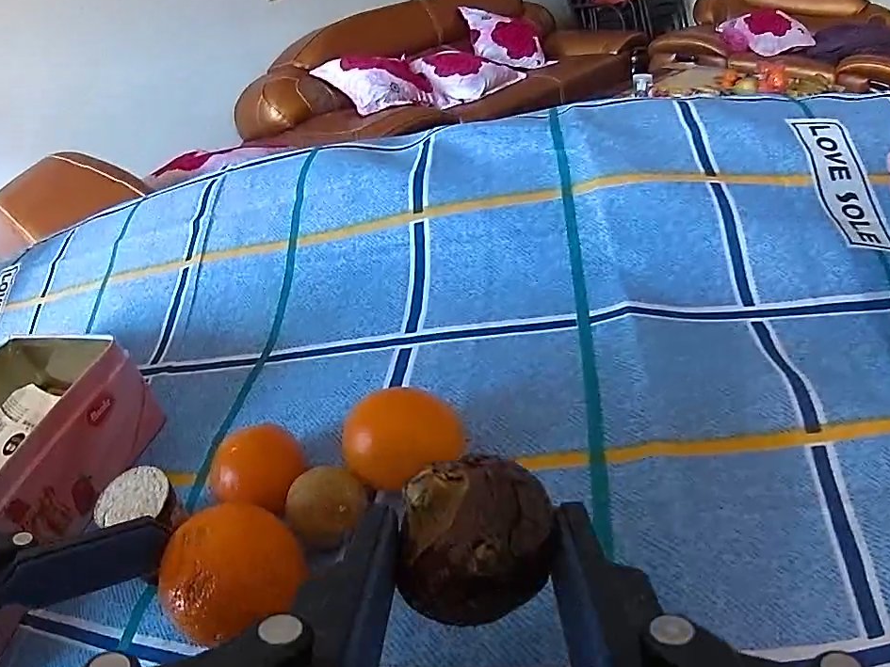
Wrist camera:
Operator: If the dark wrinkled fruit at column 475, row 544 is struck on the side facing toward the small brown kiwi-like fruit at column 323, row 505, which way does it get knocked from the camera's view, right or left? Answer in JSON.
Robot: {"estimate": "right"}
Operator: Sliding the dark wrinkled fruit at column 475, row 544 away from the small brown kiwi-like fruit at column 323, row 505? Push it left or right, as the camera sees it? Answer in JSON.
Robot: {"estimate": "right"}
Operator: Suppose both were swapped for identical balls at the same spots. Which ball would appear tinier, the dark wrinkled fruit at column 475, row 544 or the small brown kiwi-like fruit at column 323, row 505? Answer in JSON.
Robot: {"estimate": "the small brown kiwi-like fruit"}
